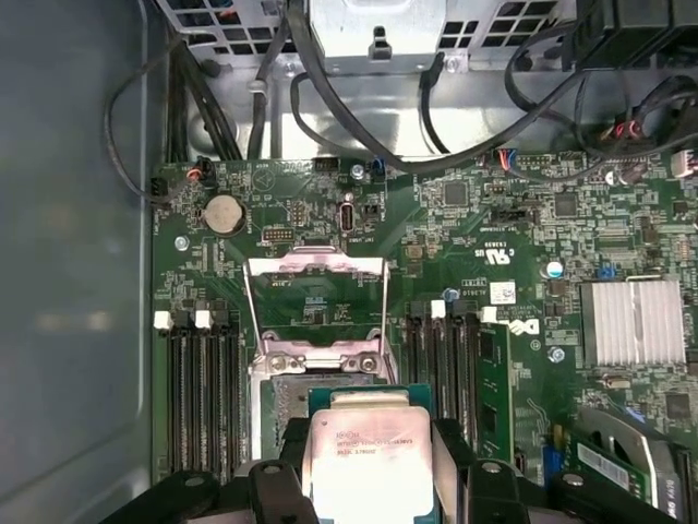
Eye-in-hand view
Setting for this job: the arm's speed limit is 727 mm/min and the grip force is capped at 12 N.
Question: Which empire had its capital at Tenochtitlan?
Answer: The Aztec Empire

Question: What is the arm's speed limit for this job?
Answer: The arm's speed limit is 727 mm/min.

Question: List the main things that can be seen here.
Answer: Gripper, processor, motherboard, memory slots, coin battery, silver heatsink, cables

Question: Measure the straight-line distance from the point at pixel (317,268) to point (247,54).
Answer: approximately 128 millimeters

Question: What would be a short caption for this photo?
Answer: Gripper holding a processor over a motherboard

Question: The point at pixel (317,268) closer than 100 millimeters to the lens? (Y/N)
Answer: N

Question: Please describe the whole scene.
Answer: A black gripper holds a square metal-topped chip above a green circuit board inside a computer case. An open metal socket frame sits in the middle, with memory slots on both sides. Dark cables run across the top, and a plain grey-blue panel fills the left side.

